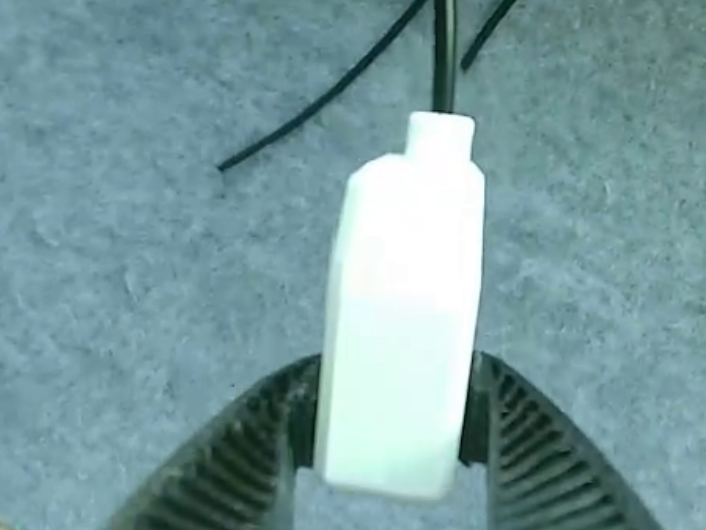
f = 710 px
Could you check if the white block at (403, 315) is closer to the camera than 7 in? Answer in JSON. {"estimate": true}
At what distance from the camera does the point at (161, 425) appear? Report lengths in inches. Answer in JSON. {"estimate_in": 12.2}
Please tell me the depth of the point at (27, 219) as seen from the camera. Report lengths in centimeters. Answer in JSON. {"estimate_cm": 32.3}
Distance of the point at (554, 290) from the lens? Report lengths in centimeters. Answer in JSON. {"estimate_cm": 28.6}
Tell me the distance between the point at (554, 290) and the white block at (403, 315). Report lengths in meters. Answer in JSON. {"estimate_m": 0.189}
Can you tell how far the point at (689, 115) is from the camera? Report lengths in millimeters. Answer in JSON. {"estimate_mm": 281}
